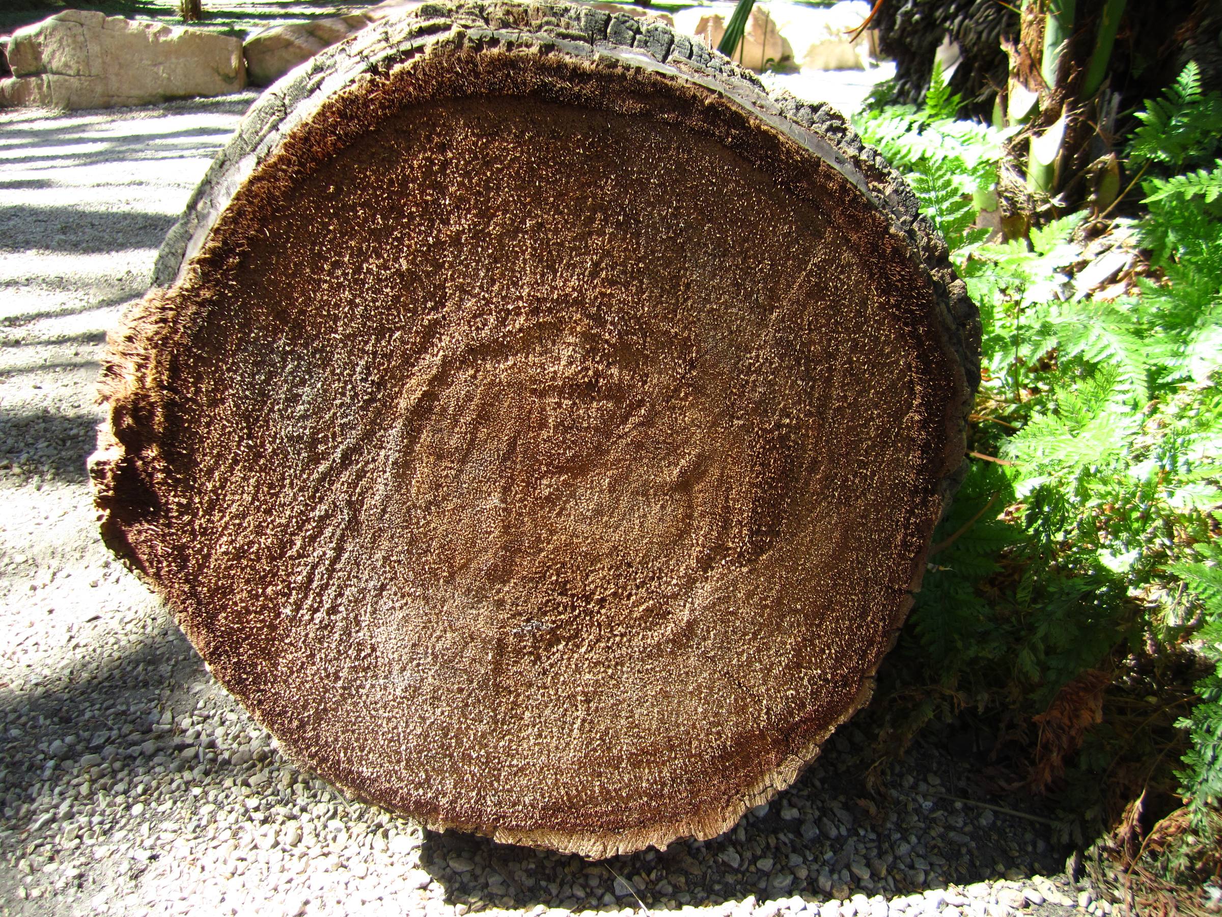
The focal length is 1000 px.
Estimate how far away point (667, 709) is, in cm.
52.7
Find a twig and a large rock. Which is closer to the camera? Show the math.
Twig: at (994, 807), depth: about 59.8 cm
Large rock: at (296, 44), depth: about 259.9 cm
Compare the depths: 59.8 < 259.9
Closer to the camera: twig
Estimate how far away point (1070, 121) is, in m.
0.838
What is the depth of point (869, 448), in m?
0.494
